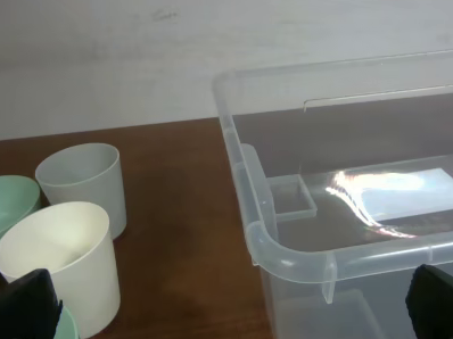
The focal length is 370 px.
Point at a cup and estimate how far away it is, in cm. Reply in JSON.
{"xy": [77, 184], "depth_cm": 31.9}
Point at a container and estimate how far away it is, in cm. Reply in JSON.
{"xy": [411, 165], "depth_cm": 44.7}
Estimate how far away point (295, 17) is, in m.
0.559
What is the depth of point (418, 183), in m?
0.414
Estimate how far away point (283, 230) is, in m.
0.364
